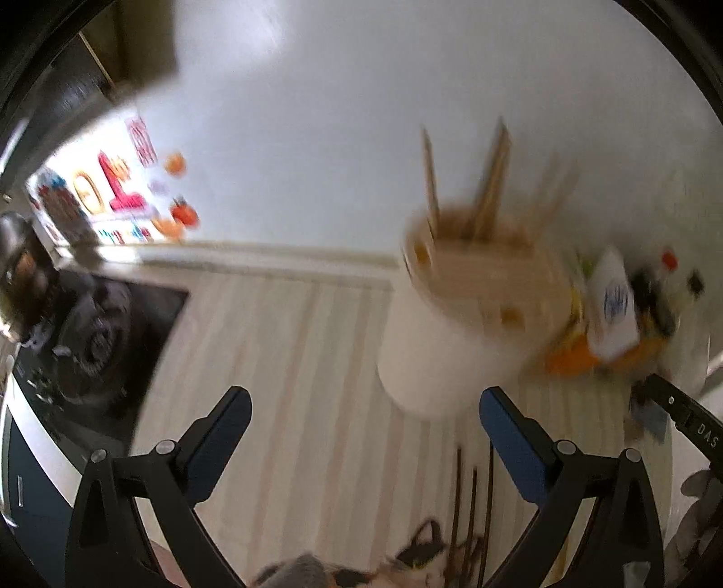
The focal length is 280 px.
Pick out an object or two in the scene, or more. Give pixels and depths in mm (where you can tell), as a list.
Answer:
- gas stove (91, 343)
- cream utensil holder (457, 326): 161 mm
- white tiled wall (361, 113): 219 mm

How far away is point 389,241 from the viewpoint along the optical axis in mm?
352

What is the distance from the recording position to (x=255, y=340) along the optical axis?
370mm

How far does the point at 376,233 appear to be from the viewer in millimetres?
345

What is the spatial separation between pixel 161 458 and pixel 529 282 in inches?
9.00

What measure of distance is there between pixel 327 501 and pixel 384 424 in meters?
0.114

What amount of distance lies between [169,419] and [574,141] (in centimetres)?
58.3

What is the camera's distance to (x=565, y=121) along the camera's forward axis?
170 mm

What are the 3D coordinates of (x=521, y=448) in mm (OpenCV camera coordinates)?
(52, 46, 70)

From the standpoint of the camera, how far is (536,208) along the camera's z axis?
26.1 centimetres

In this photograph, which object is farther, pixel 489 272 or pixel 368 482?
pixel 368 482

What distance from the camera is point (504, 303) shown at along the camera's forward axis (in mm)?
169

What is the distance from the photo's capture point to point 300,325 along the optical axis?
385mm

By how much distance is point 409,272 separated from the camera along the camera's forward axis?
183mm

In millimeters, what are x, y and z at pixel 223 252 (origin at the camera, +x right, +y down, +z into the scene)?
(-224, -85, 414)

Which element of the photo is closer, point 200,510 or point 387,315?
point 200,510

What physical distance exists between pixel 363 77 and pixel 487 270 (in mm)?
198
